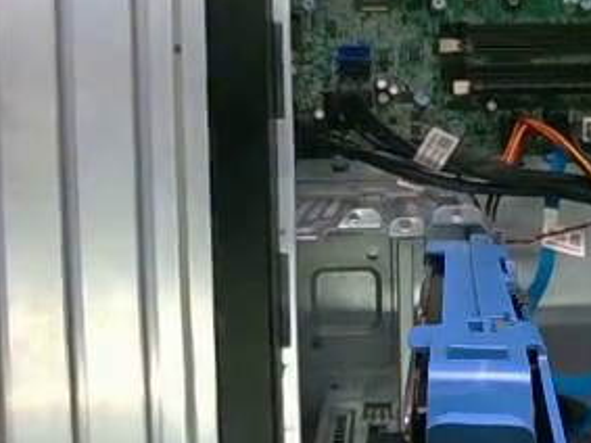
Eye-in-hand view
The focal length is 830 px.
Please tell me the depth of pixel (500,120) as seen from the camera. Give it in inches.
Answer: 16 inches
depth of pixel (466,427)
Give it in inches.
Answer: 5 inches
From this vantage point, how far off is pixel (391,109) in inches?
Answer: 16 inches
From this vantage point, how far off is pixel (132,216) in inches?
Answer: 18 inches
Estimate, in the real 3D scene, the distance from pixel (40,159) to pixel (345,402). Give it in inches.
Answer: 8 inches
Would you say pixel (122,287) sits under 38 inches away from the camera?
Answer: yep
